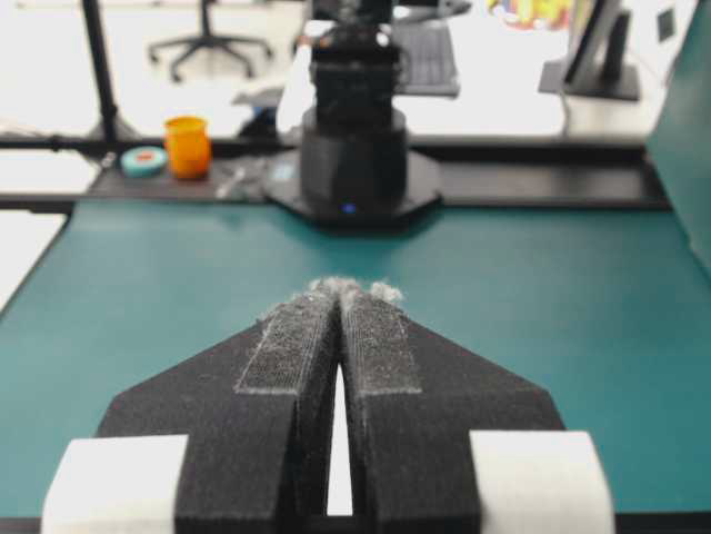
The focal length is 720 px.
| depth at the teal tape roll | 893 mm |
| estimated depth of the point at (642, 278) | 726 mm |
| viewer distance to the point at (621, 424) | 544 mm |
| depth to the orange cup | 864 mm |
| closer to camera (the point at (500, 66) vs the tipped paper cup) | tipped paper cup not found |
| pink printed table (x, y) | pink printed table not visible |
